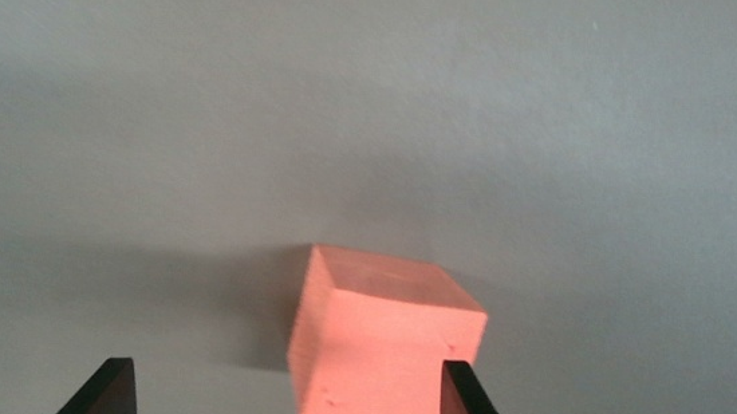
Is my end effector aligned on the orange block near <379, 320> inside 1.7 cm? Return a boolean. False
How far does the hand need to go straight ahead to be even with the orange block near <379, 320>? 2.8 cm
